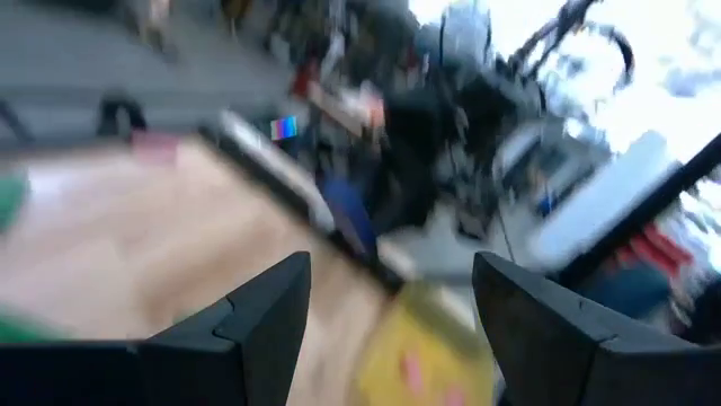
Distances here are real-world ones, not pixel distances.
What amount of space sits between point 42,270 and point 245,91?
145.43 inches

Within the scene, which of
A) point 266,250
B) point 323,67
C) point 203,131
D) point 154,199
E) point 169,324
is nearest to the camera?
point 169,324

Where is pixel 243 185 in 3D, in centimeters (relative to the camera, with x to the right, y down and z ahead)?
(-23.1, -4.0, 70.8)

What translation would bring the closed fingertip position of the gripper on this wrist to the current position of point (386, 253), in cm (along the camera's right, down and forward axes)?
(4.5, 8.8, 72.8)

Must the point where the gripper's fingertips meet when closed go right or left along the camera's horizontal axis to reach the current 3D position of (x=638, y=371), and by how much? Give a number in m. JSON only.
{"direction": "right", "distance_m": 0.029}

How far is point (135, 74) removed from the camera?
264.0 centimetres

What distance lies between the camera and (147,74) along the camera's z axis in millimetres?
2748

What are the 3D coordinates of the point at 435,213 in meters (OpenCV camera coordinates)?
(0.063, 0.007, 0.316)

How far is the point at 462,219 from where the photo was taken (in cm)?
30.9

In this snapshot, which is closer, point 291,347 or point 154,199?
point 291,347

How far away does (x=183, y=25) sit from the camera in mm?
4183

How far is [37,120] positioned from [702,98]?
5320mm

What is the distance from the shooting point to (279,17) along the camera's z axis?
17.650 ft

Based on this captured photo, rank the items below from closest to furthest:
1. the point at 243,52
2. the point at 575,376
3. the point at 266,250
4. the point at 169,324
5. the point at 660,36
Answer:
the point at 575,376, the point at 169,324, the point at 266,250, the point at 660,36, the point at 243,52

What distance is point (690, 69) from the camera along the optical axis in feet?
11.38

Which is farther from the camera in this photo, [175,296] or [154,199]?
[154,199]

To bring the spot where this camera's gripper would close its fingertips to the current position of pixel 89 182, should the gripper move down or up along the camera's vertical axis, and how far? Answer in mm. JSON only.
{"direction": "up", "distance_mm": 51}

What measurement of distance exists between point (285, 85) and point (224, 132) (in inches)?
167.31

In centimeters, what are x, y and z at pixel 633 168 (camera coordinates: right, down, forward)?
(307.3, -42.5, 409.9)

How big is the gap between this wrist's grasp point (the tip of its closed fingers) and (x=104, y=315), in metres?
0.38

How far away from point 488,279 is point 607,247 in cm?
62.2

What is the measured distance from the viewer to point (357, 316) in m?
0.61

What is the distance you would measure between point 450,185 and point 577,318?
24.3 centimetres

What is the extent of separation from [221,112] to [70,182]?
279.3 centimetres

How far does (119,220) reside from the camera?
18.27 inches

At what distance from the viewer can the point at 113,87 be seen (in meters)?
2.35

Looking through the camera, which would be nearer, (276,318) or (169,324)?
(276,318)
